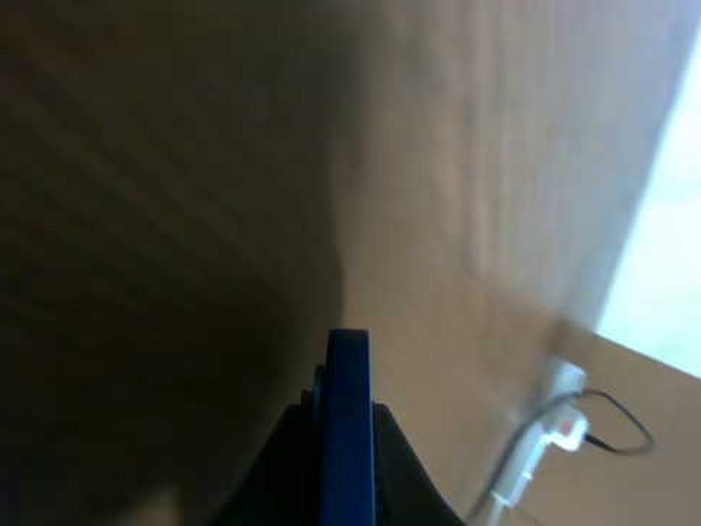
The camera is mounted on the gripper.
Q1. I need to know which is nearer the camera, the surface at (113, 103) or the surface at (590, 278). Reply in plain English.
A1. The surface at (113, 103) is closer.

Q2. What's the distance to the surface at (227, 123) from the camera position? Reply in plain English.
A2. Estimated at 61 mm.

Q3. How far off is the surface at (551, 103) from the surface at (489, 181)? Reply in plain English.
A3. It comes to 44 mm.

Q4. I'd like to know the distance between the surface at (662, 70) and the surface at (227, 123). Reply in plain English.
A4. Approximately 379 mm.

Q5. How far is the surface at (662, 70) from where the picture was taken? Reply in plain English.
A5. 335 mm, roughly.

